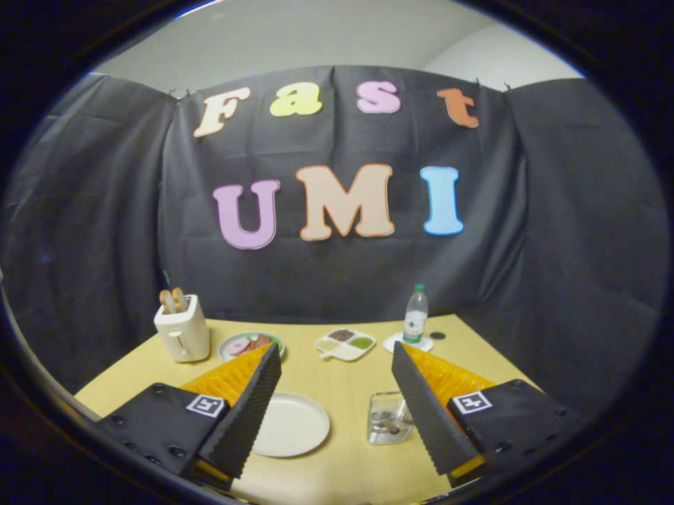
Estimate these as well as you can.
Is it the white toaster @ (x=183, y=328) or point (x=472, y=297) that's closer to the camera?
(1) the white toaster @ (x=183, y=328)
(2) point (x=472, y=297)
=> 1
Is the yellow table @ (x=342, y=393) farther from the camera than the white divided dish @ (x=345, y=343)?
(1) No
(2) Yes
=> 1
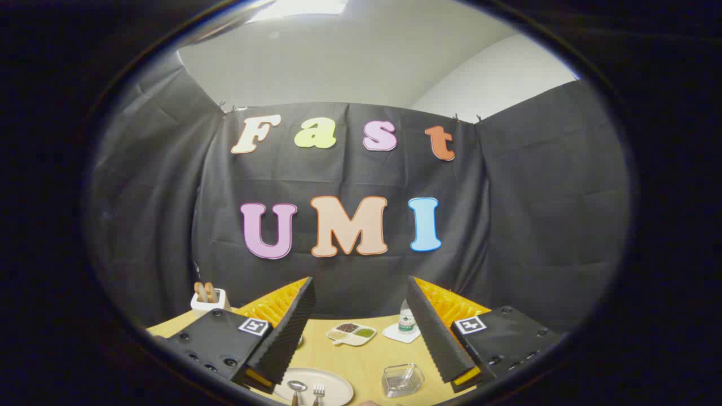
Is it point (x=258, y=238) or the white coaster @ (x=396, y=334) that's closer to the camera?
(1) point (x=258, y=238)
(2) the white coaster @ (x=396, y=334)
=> 2
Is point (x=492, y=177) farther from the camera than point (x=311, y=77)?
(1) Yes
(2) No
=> 2
